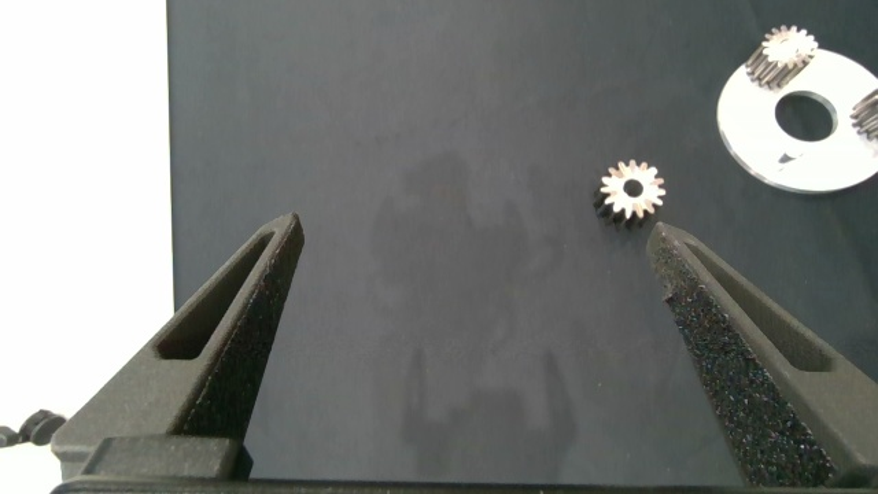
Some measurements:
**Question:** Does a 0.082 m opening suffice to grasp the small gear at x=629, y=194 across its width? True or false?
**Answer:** true

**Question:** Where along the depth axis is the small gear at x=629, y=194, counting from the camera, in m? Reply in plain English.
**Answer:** The distance between the lens and the small gear at x=629, y=194 is 0.372 m.

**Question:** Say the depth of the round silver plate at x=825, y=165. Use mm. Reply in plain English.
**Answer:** The camera sees the round silver plate at x=825, y=165 at a depth of 369 mm.

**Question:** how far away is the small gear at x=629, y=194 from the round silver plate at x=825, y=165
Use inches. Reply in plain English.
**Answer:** A string stretched from the round silver plate at x=825, y=165 to the small gear at x=629, y=194 would measure 6.5 in.

